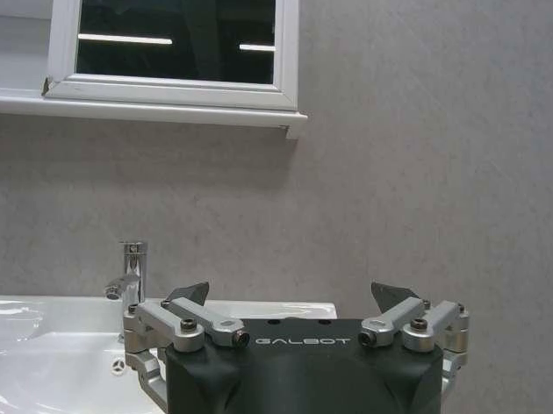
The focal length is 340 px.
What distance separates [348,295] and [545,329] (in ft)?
1.483

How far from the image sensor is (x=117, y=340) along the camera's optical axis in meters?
0.637

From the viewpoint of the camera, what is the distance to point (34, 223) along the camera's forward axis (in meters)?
0.707

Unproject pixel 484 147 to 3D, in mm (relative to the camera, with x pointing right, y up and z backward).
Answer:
(479, 137, -790)

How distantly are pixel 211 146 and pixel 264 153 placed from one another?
0.118m

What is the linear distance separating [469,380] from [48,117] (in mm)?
1075

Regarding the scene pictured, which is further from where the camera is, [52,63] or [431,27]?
[431,27]

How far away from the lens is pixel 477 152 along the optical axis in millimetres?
788

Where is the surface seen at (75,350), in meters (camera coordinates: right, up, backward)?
(-0.350, -0.250, -0.585)

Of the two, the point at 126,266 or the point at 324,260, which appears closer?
the point at 126,266

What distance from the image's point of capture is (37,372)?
1.843 ft

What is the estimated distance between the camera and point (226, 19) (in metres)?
0.684

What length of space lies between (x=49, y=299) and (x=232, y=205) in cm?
41.2

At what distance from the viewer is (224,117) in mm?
652

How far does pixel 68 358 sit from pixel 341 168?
25.02 inches

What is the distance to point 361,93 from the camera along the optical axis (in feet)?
2.574

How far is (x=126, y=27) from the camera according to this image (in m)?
0.663

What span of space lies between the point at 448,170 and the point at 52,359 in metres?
0.870

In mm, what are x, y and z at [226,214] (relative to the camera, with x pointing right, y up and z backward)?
(-109, -16, -738)

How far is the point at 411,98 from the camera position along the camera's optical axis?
0.791 m

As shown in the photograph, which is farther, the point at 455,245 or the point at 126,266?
the point at 455,245
